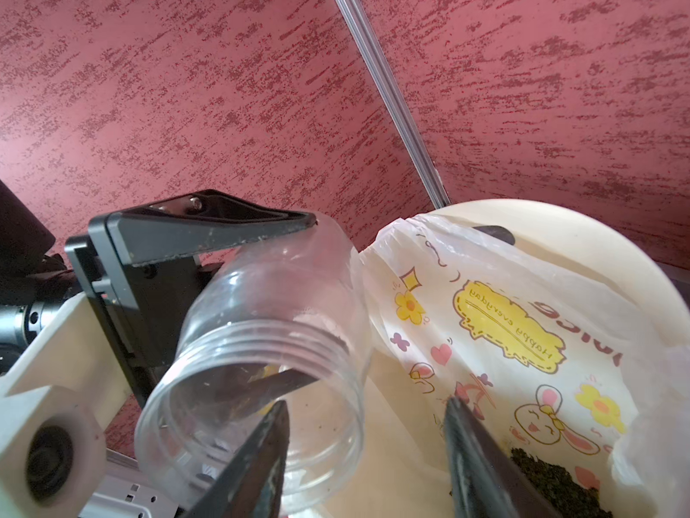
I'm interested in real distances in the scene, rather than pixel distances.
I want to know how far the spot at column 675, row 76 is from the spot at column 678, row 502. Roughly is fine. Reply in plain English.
Straight-line distance, the spot at column 675, row 76 to the spot at column 678, row 502: 378 mm.
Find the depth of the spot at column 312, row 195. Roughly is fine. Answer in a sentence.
The depth at the spot at column 312, row 195 is 707 mm.
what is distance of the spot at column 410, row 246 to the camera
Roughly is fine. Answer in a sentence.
Looking through the camera, the spot at column 410, row 246 is about 301 mm away.
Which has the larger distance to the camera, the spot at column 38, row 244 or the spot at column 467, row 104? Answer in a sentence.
For the spot at column 38, row 244 versus the spot at column 467, row 104, the deeper object is the spot at column 467, row 104.
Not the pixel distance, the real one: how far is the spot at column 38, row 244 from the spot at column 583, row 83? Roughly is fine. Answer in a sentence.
Taking depth into account, the spot at column 38, row 244 and the spot at column 583, row 83 are 537 mm apart.
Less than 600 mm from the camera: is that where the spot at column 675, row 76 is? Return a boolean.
True
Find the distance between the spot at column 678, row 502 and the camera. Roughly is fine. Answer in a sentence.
Relative to the camera, the spot at column 678, row 502 sits at a depth of 92 mm.
